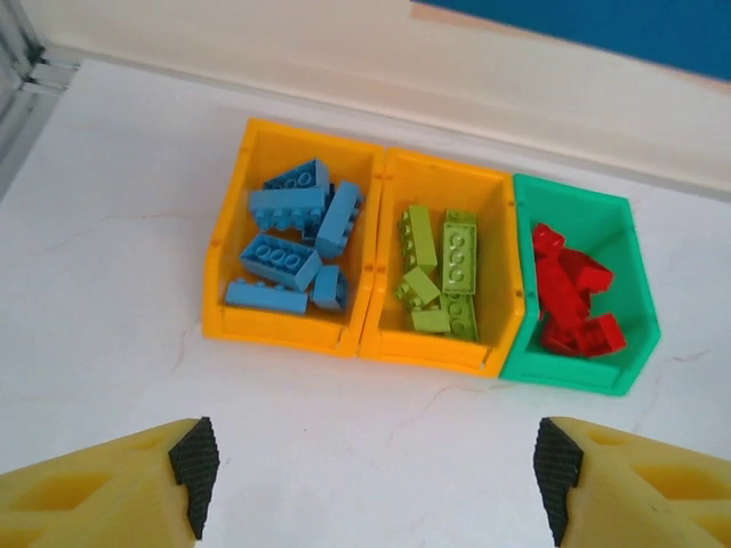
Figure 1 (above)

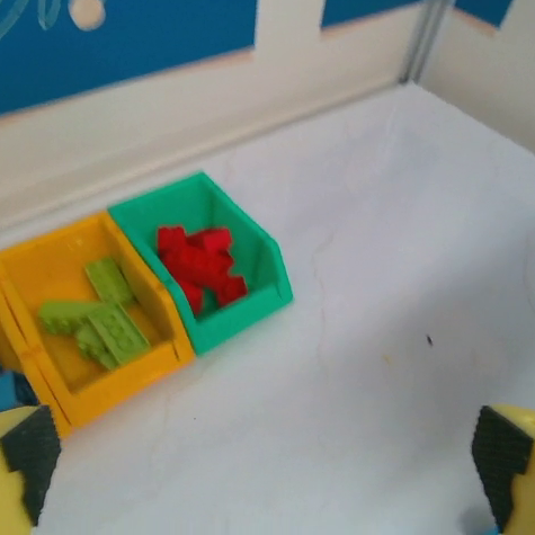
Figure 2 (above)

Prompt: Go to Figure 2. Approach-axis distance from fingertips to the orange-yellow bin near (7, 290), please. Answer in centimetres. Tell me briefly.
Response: 27.2 centimeters more.

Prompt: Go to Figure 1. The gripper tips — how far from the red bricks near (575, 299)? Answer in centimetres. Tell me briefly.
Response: About 36.2 centimeters from the red bricks near (575, 299).

